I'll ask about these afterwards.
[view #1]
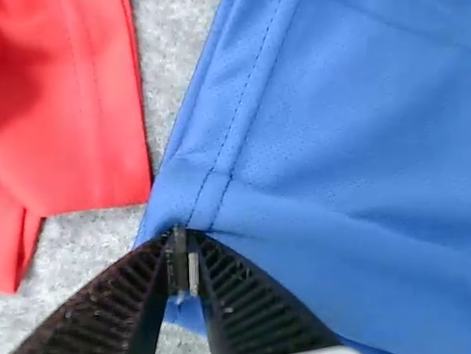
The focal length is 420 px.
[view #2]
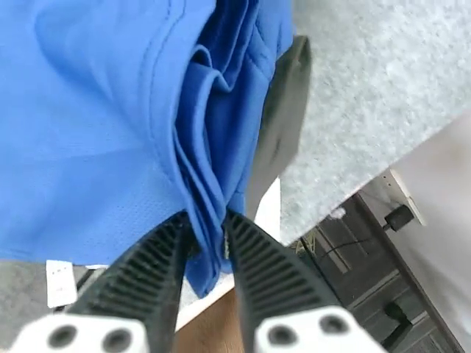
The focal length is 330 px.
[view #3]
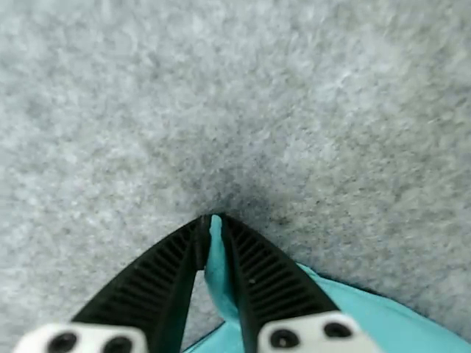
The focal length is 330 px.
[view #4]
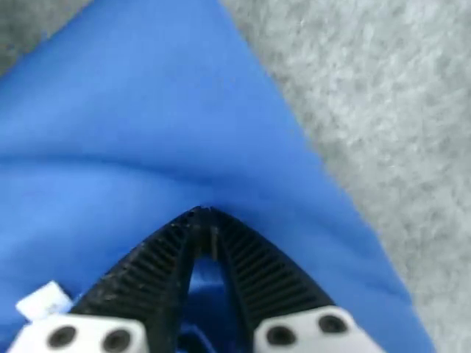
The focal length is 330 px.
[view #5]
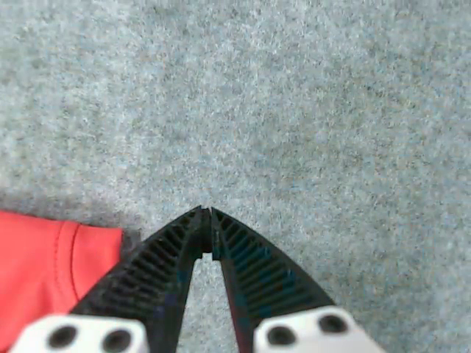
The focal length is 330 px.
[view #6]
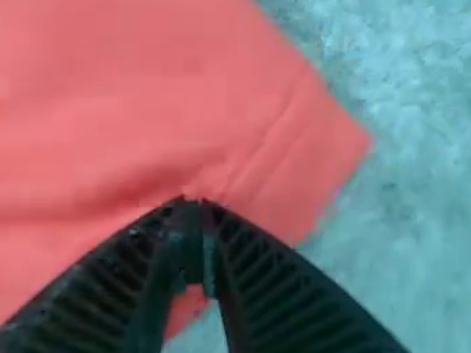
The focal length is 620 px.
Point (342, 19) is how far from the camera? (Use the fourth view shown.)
10.8 cm
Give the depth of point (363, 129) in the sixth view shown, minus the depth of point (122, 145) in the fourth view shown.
3.3 cm
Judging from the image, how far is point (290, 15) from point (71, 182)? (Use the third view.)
9.5 cm
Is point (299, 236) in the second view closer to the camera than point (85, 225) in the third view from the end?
No
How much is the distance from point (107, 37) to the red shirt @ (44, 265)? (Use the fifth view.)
10.9 cm
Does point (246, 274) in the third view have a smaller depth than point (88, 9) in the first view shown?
Yes
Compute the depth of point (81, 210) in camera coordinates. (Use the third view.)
13.3 cm
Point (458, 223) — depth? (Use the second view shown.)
56.3 cm
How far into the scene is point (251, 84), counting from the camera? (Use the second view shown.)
17.3 cm
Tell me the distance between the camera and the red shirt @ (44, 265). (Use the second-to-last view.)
15.6 cm
